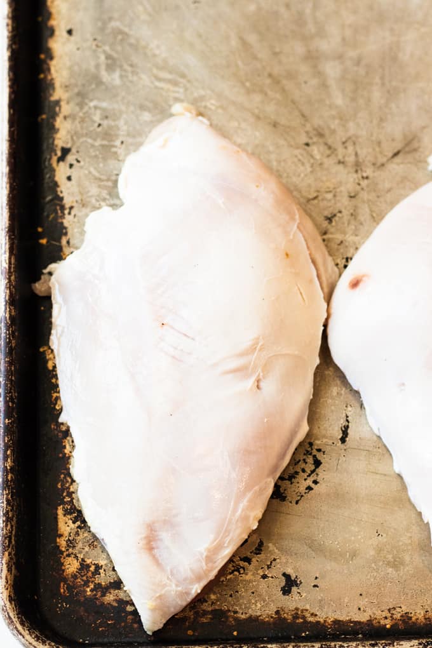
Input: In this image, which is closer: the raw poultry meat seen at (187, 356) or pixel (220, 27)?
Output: The raw poultry meat seen at (187, 356)
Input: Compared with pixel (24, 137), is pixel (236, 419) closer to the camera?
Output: Yes
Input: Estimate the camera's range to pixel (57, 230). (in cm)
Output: 41.4 cm
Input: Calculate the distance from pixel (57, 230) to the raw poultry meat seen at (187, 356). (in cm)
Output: 9.5 cm
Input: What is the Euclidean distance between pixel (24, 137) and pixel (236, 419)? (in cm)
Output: 16.4 cm
